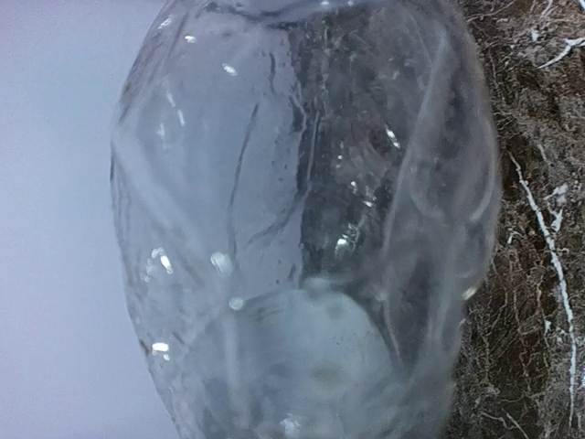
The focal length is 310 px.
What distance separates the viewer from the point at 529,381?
214mm

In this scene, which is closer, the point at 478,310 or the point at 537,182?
the point at 537,182

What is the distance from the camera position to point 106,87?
1.848 ft

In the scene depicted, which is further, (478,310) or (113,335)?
(113,335)

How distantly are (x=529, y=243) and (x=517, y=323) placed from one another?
0.262ft

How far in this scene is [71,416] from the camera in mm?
426

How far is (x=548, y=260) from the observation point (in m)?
0.217

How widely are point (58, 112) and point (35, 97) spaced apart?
7.5 cm

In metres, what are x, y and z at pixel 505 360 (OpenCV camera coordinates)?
(0.228, 0.144, 0.244)

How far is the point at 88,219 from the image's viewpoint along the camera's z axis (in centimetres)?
51.6

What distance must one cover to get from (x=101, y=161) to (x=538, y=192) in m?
0.685

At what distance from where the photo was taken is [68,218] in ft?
1.634

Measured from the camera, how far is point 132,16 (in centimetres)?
60.6

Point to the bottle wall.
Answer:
(302, 230)

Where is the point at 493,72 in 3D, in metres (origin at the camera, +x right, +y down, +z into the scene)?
(0.230, -0.163, 0.266)

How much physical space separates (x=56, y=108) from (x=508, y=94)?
76.7cm

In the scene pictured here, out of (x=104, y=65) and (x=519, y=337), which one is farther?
(x=104, y=65)

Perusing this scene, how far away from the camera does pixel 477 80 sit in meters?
0.280
